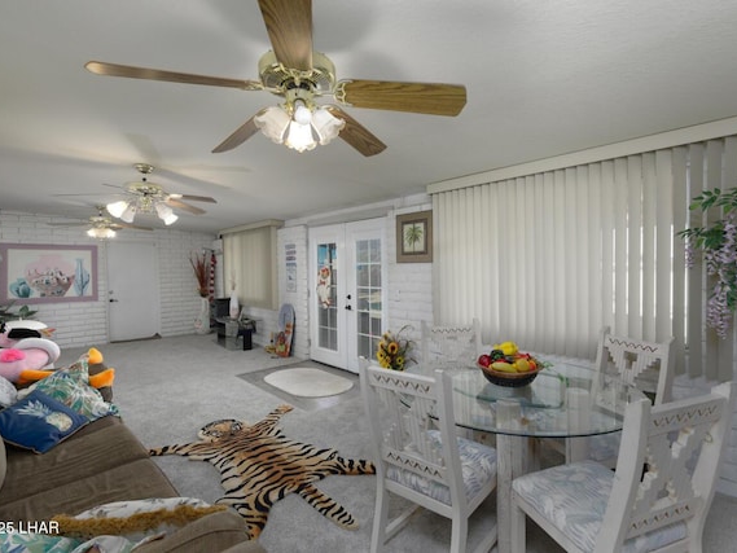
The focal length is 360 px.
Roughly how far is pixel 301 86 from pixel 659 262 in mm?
2309

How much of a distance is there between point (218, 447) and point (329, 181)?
2.33m

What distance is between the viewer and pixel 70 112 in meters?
1.93

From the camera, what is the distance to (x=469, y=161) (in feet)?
8.67

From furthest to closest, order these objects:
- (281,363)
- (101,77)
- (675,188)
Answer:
1. (281,363)
2. (675,188)
3. (101,77)

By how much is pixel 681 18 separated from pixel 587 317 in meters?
1.83

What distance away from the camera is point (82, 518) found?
1.02m

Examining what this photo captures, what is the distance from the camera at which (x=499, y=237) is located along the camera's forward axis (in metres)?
2.93

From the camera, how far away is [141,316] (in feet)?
22.3

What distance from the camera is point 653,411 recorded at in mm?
1010

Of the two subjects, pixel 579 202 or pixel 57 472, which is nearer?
pixel 57 472

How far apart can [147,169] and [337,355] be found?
2.99 metres

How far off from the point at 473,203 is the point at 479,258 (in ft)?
1.56

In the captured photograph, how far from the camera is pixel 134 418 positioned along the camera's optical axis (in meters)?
3.23

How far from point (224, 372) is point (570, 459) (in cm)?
401

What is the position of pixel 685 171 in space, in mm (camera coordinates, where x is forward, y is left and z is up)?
(2078, -1895, 625)

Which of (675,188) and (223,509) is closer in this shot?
(223,509)

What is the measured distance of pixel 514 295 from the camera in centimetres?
287

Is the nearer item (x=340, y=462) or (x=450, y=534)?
(x=450, y=534)

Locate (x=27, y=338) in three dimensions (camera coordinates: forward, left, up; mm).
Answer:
(2631, 2417, -442)

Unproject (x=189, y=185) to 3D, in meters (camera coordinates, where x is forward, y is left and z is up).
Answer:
(3.48, 1.70, 0.86)

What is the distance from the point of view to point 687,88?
1574mm

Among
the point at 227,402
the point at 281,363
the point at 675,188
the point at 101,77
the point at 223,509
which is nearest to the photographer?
the point at 223,509
